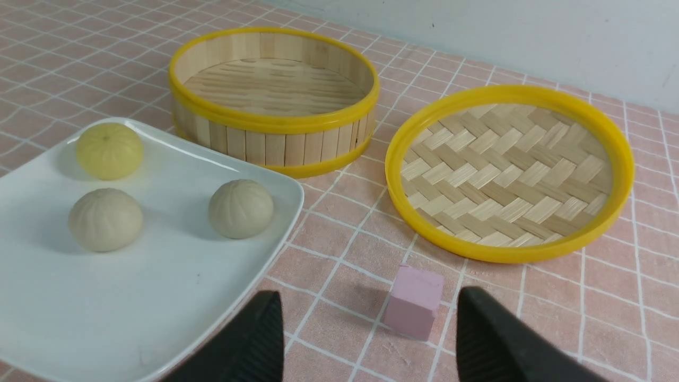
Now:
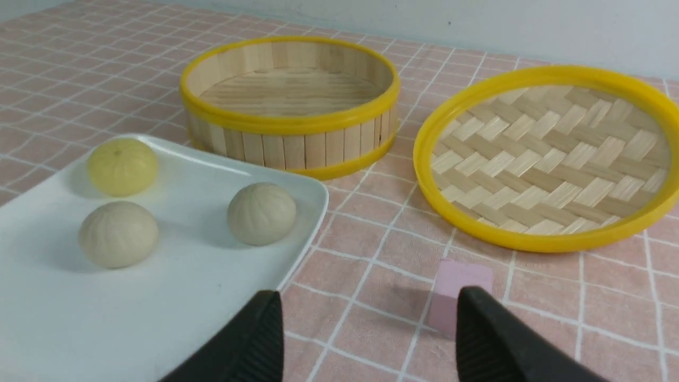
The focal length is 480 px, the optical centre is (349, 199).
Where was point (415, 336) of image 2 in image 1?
[371, 332]
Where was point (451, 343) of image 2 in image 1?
[402, 340]
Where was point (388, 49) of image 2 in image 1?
[371, 46]
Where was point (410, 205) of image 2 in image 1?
[378, 208]
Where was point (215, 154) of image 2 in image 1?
[198, 145]
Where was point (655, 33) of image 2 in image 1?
[622, 56]
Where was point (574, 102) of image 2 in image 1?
[536, 122]
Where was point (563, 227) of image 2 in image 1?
[511, 240]
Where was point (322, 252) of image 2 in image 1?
[294, 248]
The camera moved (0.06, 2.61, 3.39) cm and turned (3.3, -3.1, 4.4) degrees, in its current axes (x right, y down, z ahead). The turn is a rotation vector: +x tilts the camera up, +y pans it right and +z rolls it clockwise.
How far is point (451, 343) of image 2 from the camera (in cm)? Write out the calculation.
Same point in image 1: (402, 340)
Lens distortion: small
Without the rotation = (402, 340) rotated by (-3.3, 3.1, -4.4) degrees = (442, 366)
Shift in y = 366 - 343 = 23 px
Pixels from centre = 366 - 199 = 167 px
Depth = (focal length * move down - pixels from centre * move ahead) / shift = (480 * 2.61 - 167 * 3.39) / 23 = (1252.8 - 566.13) / 23 = 686.67 / 23 = 29.9 cm
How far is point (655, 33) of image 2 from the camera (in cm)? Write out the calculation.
Same point in image 1: (622, 56)
Lens distortion: small
Without the rotation = (622, 56) rotated by (-3.3, 3.1, -4.4) degrees = (641, 60)
Shift in y = 60 - 33 = 27 px
Pixels from centre = 60 - 199 = -139 px
Depth = (focal length * move down - pixels from centre * move ahead) / shift = (480 * 2.61 - (-139) * 3.39) / 27 = (1252.8 - (-471.21)) / 27 = 1724.01 / 27 = 63.9 cm
